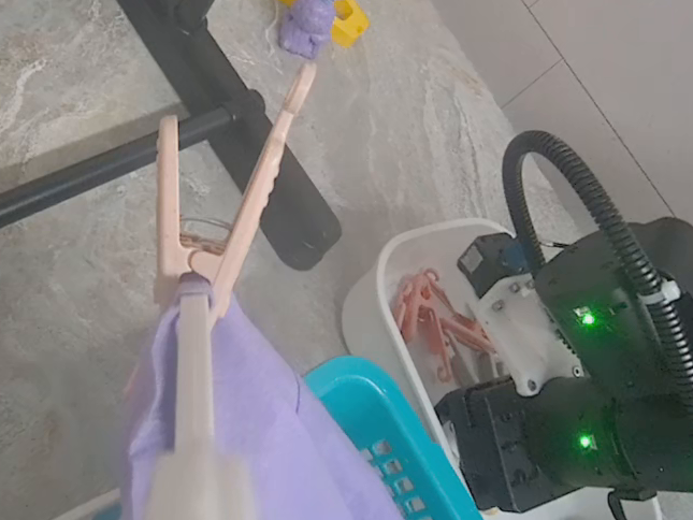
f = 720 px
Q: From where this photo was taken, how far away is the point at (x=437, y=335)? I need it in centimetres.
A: about 57.8 cm
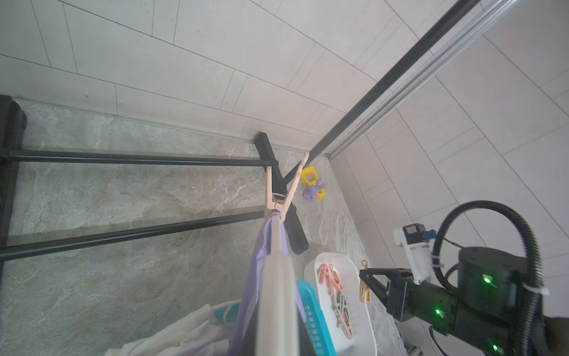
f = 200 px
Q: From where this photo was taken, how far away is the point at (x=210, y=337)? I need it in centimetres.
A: about 26.9 cm
